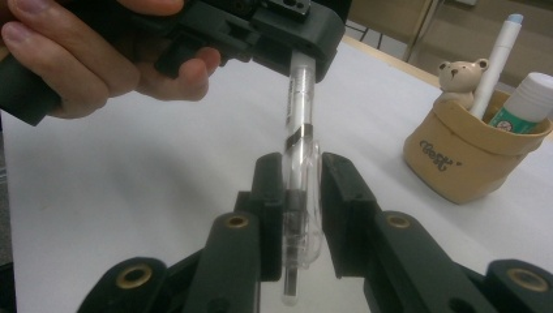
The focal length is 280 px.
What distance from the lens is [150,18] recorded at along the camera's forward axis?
5.47 inches

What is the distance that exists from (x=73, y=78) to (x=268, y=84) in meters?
0.262

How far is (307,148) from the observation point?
0.297 feet

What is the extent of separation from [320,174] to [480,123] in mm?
175

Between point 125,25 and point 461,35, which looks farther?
point 461,35

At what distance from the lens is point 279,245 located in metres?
0.074

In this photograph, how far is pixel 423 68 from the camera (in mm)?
1713

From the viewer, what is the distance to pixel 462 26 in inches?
56.48

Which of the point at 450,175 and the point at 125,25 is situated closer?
the point at 125,25

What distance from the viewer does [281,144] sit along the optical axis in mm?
281

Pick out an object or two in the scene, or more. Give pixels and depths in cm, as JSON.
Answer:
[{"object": "white marker", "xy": [497, 59], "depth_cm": 23.0}, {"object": "glue stick", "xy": [526, 98], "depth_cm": 19.6}, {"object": "pen", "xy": [299, 162], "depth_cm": 8.9}]

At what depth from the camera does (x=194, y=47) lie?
151mm

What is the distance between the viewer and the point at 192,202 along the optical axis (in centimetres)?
21.6

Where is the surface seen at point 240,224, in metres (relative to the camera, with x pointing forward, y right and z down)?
(0.069, -0.009, 0.017)

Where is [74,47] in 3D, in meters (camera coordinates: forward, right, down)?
(0.127, -0.091, -0.049)

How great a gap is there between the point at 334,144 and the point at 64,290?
0.785 feet

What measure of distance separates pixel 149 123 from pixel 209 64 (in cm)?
15.9

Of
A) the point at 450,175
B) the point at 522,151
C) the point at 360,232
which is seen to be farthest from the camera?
the point at 450,175
